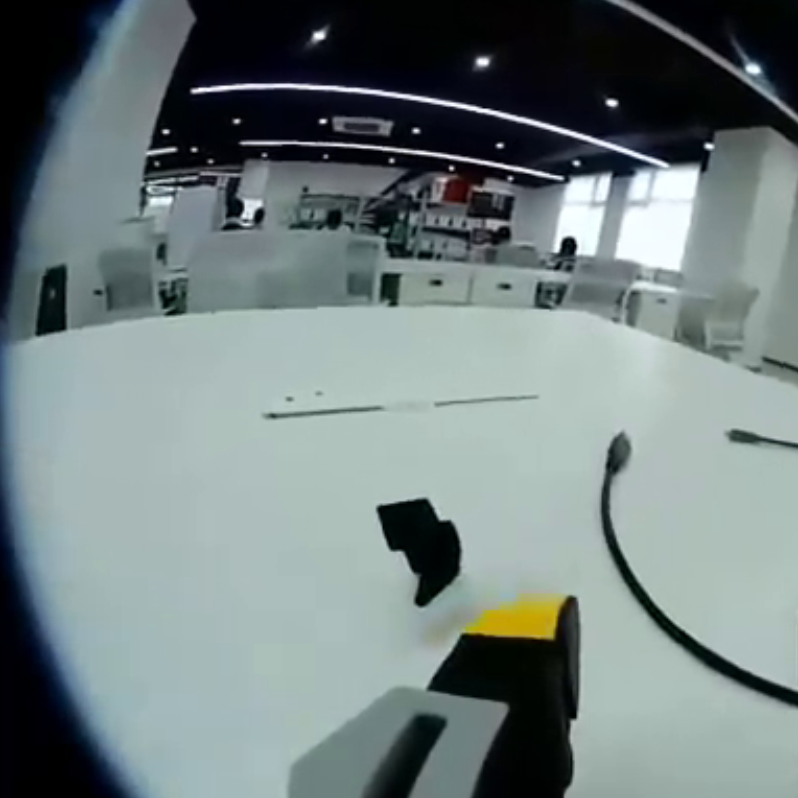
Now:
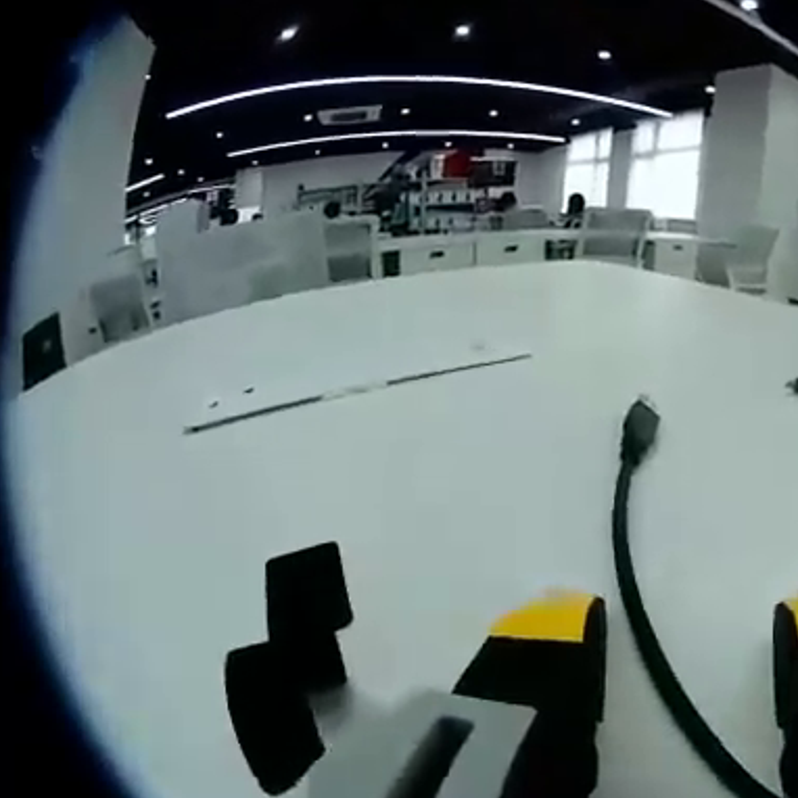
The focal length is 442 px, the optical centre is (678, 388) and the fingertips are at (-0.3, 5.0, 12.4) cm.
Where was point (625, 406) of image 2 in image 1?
[608, 439]
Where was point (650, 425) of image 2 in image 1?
[624, 451]
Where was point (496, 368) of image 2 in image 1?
[505, 404]
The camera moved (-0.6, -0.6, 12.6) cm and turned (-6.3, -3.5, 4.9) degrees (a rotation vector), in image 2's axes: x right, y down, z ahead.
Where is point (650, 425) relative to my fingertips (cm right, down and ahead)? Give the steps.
Match in image 1: (624, 451)
Lens distortion: too large to triangulate
Depth ≈ 22.9 cm
Right of the camera = (x - centre x) * depth / focal length = (650 - 678) * 22.9 / 442 = -1.5 cm
Down from the camera = (y - centre y) * depth / focal length = (425 - 388) * 22.9 / 442 = 1.9 cm
From the fingertips = (right, down, depth) - fingertips = (-1.5, 1.9, 22.9) - (-0.3, 5.0, 12.4) = (-1.2, -3.1, 10.5) cm
If I closed now, would that point be between the fingertips? no
